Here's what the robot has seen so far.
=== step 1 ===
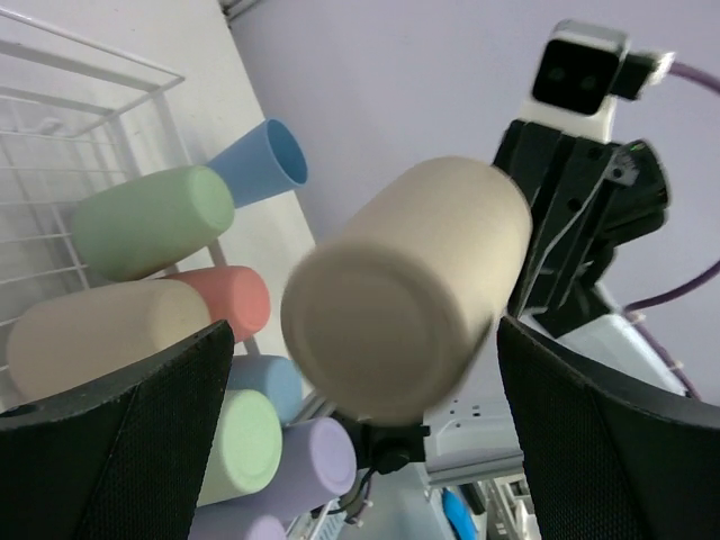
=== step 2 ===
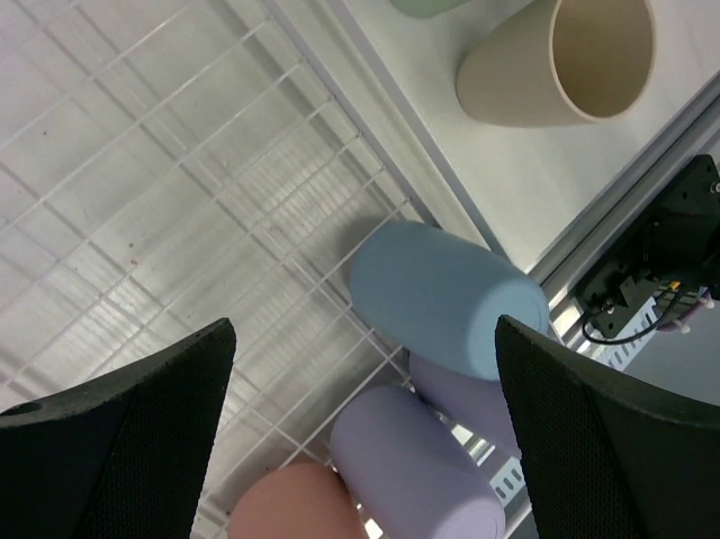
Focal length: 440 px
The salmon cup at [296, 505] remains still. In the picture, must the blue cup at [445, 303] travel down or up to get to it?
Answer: down
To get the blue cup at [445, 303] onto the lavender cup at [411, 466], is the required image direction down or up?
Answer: down
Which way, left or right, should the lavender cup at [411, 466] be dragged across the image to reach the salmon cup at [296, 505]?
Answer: left
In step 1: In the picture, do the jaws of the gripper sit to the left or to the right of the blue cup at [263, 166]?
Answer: right
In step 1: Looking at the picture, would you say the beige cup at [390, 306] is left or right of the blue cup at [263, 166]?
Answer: right
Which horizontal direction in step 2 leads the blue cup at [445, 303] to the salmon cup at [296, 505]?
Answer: left
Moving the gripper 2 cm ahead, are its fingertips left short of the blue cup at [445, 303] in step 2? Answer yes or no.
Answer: yes
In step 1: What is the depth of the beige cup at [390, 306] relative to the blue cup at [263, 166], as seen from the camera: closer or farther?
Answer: closer
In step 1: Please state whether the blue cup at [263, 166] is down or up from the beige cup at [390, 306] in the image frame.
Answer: up
